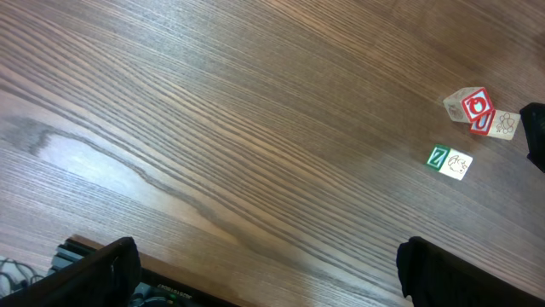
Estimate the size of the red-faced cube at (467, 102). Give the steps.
Real size ≈ 4.0 cm
Edges: (460, 89), (476, 120)
Size in the image = sqrt((476 - 460)^2 + (120 - 89)^2) = 35 px
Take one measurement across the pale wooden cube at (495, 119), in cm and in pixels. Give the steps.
Real size ≈ 3.0 cm
Edges: (492, 137), (497, 110)
Size in the image = sqrt((497 - 492)^2 + (137 - 110)^2) = 27 px
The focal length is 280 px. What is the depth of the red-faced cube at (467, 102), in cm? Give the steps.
Depth = focal length * real size / size in the image = 280 * 4.0 / 35 = 32.0 cm
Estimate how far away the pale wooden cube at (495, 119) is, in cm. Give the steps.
Depth = focal length * real size / size in the image = 280 * 3.0 / 27 = 31.1 cm
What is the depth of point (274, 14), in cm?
30.1
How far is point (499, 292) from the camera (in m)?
0.06
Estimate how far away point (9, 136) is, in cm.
31.4
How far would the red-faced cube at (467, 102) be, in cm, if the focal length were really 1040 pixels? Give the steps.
Depth = focal length * real size / size in the image = 1040 * 4.0 / 35 = 118.9 cm
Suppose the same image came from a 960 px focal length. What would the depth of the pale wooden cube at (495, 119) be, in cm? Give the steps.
Depth = focal length * real size / size in the image = 960 * 3.0 / 27 = 106.7 cm
